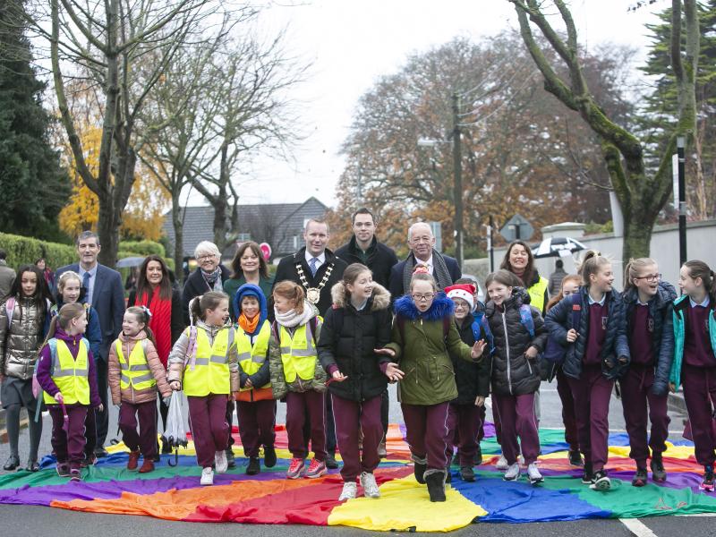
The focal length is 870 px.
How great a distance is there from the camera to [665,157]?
51.0ft

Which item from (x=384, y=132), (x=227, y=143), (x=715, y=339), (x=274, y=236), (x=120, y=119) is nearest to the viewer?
(x=715, y=339)

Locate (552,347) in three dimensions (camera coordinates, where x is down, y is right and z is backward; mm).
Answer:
(664, 1633, -7281)

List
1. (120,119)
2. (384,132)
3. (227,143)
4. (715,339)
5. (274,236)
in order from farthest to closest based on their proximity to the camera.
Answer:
(274,236), (384,132), (227,143), (120,119), (715,339)

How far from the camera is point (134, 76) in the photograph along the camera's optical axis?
83.7 ft

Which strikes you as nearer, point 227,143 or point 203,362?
point 203,362

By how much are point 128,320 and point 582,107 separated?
10.7 metres

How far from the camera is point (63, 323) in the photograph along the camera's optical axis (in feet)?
25.4

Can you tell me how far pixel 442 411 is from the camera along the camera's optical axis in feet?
22.6

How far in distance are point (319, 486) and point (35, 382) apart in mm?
2707

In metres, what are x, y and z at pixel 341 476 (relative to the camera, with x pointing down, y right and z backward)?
(1.71, -0.14, -7.14)

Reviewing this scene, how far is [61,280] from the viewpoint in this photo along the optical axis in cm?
826

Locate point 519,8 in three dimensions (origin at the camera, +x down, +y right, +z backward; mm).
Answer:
(-4685, 2911, -15641)

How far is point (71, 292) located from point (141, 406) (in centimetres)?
129

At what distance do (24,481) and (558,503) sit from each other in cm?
445

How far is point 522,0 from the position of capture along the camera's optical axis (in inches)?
587

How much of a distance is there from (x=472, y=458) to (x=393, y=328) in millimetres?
1416

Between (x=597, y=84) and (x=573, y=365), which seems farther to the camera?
(x=597, y=84)

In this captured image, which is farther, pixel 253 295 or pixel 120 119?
pixel 120 119

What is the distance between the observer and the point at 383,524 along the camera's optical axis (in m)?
6.04

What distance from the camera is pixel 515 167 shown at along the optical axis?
1807 inches

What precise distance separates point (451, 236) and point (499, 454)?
128 feet

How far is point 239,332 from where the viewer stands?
7.80 metres
